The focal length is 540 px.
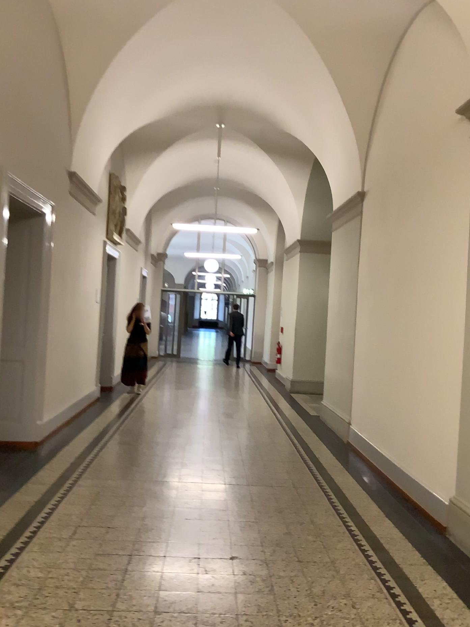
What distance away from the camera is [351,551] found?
3.41 metres

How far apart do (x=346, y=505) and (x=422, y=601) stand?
4.46ft

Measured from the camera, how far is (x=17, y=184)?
4531 mm

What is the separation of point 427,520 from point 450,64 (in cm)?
348

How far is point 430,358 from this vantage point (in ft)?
14.2

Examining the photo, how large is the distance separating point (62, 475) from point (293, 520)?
77.7 inches

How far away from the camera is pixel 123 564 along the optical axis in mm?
3078

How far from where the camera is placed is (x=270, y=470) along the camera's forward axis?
5.00 metres

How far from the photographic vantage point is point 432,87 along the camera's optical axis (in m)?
4.43

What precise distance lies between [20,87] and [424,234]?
3.60m

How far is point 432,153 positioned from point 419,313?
1323 mm

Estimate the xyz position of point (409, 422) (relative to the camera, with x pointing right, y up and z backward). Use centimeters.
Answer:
(150, -93, -463)

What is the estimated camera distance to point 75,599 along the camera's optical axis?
268cm

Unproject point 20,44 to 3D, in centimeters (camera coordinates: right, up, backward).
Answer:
(-179, 224, -449)

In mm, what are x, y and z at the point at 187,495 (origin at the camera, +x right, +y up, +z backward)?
(-374, -1424, -4234)

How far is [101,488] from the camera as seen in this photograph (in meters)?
4.29

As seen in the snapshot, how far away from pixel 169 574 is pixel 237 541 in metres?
0.61

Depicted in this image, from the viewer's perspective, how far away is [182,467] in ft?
16.2
